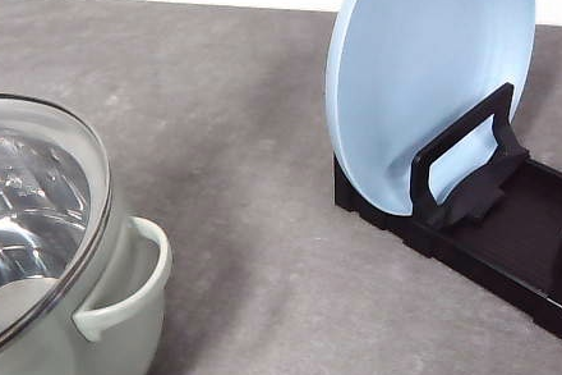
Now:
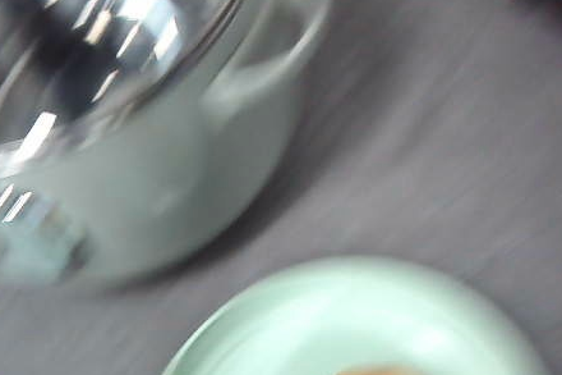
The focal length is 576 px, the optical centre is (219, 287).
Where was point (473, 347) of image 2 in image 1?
out of view
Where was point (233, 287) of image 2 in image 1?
out of view
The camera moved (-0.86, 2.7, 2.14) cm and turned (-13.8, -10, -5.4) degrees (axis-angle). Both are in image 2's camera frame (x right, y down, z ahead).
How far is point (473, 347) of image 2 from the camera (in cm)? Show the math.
Match in image 1: out of view, so can't triangulate
Depth by eye ~ 29.3 cm
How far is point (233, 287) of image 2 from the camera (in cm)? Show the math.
Match in image 1: out of view, so can't triangulate
Depth by eye ~ 36.5 cm
